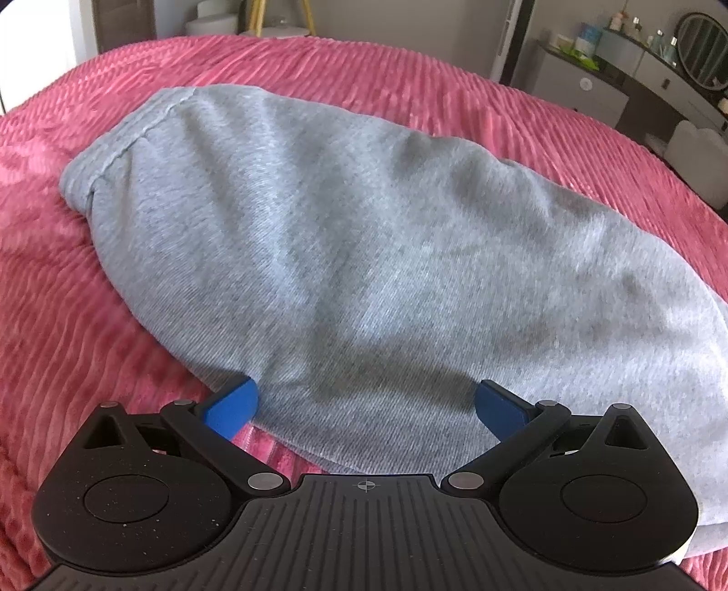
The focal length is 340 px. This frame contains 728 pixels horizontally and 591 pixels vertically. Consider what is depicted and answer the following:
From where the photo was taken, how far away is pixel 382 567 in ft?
0.133

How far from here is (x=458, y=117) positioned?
324 mm

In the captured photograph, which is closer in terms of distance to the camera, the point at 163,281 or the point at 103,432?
the point at 103,432

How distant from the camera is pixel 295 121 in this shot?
0.224 metres

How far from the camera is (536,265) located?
186mm

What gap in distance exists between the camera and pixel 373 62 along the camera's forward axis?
389mm

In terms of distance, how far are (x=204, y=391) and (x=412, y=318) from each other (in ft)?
0.339

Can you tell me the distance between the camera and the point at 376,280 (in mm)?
171

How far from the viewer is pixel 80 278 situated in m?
0.160

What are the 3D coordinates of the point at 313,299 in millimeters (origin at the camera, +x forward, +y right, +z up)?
(163, -25, 0)

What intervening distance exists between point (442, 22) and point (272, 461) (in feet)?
5.916

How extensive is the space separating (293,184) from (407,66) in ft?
1.061

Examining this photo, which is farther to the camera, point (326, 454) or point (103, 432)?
point (326, 454)

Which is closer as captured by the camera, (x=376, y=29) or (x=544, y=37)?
(x=544, y=37)

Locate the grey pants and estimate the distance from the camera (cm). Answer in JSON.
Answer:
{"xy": [364, 254], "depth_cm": 17.8}

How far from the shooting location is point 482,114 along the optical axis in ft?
1.051

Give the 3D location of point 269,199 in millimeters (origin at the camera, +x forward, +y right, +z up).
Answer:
(176, -53, 54)

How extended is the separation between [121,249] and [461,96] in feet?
1.250
